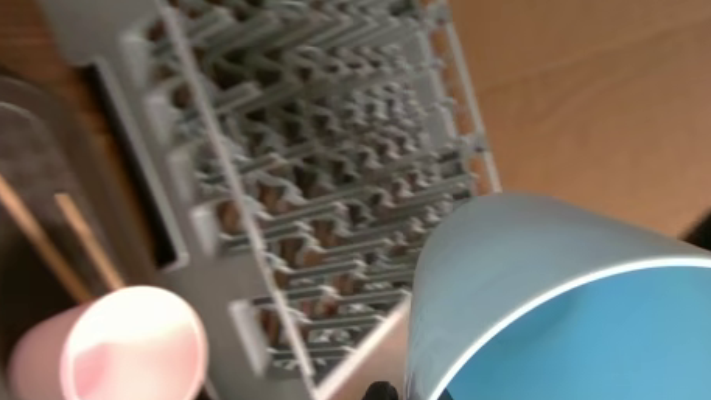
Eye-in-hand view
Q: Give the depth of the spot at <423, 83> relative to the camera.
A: Around 29.0 in
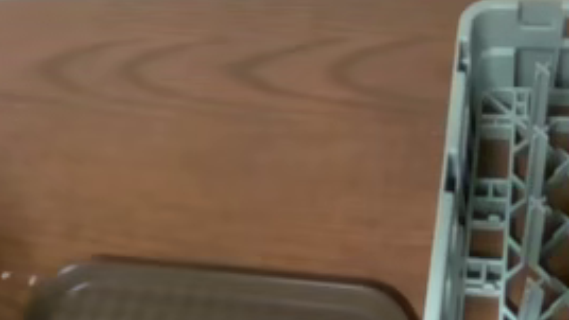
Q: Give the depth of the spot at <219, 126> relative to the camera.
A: Around 24.3 in
